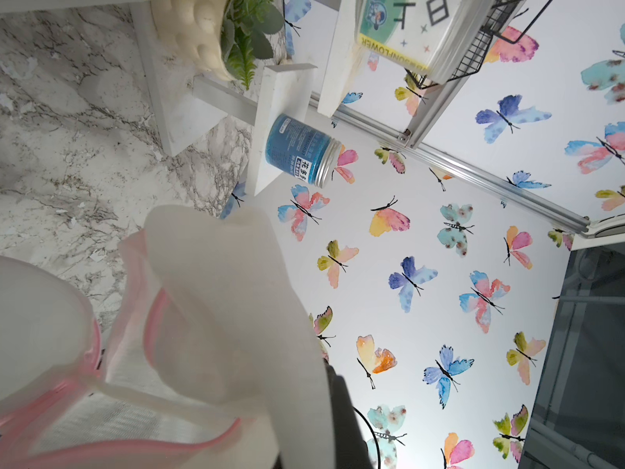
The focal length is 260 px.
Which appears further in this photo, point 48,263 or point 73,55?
point 48,263

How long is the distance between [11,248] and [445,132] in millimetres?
812

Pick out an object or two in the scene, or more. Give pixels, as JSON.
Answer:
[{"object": "bag", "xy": [203, 308]}]

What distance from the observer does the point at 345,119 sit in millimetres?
767

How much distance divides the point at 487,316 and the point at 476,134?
447 mm

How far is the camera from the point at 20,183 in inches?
9.93

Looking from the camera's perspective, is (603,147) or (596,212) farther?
(596,212)

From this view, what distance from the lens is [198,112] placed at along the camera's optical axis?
41.7 centimetres

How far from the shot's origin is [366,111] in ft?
2.451

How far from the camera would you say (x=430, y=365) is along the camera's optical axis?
670mm

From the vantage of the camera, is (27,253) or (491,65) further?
(491,65)

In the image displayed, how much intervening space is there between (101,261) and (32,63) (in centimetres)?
23.9

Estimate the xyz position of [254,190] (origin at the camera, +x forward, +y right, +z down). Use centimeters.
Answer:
(36.7, -7.9, -5.7)

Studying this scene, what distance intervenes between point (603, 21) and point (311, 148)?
47.2cm

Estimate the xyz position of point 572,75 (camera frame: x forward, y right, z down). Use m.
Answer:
(0.453, 0.455, -0.261)

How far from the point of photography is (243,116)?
380 mm

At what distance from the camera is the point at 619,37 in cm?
38.6

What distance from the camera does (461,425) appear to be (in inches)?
25.43
